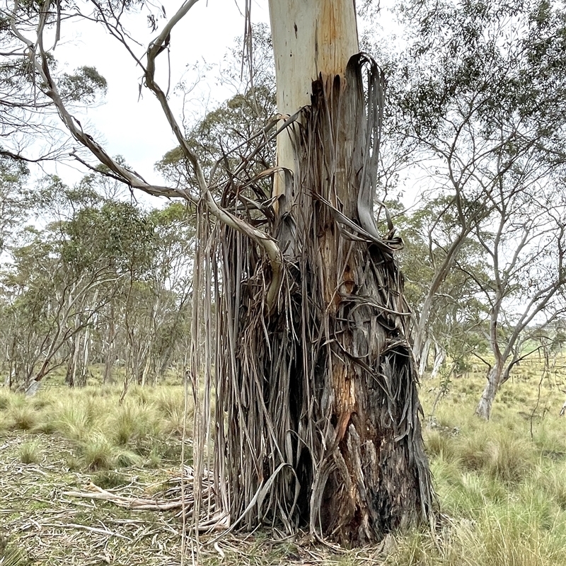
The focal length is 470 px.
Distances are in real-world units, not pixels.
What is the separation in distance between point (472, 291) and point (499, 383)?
5.82m

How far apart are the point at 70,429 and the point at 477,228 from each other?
8485 mm

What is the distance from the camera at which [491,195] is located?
8.92 metres

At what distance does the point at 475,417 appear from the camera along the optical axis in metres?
9.63

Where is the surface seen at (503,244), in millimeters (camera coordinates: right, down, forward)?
(5428, -950, 11500)

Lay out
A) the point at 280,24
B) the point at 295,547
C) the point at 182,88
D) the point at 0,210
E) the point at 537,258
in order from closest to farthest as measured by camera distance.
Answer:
the point at 295,547
the point at 280,24
the point at 182,88
the point at 537,258
the point at 0,210

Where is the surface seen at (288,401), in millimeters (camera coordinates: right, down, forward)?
(29, 637, 2510)

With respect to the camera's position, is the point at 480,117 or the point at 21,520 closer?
the point at 21,520

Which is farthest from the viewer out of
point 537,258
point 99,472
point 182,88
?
point 537,258

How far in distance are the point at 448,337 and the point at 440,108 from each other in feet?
32.4

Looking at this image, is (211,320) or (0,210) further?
(0,210)

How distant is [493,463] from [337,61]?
4.25 metres

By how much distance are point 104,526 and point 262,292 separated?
1.50 meters

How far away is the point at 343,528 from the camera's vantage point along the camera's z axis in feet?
7.61

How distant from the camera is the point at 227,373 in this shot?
2643 millimetres

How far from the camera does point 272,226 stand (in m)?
2.79

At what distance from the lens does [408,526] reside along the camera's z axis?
2.34 m

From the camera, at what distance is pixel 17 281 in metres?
16.6

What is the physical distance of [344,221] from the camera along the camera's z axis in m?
2.46

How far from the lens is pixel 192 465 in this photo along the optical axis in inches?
153

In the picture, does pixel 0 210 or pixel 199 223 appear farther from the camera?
pixel 0 210

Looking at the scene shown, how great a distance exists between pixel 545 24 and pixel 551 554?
7.38 m

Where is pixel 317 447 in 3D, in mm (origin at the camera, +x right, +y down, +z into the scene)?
(177, 849, 2410)
